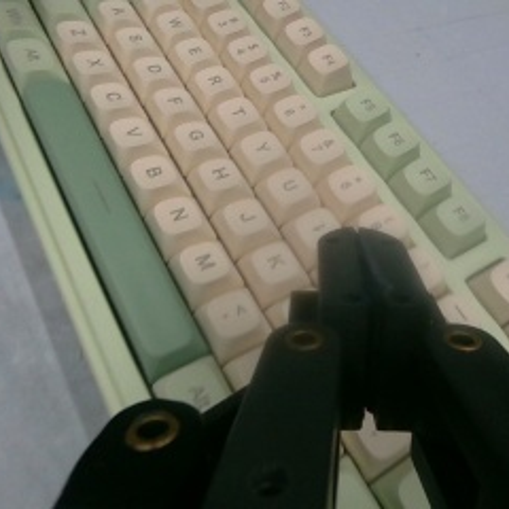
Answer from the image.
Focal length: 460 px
Which sits closer to the camera, the green space bar or the keyboard, in this frame?
Answer:
green space bar
Tell me how far it is between the green space bar at pixel (160, 327) and the keyboard at pixel (208, 143). Measure in inches. Round it. Number only.
Answer:
3
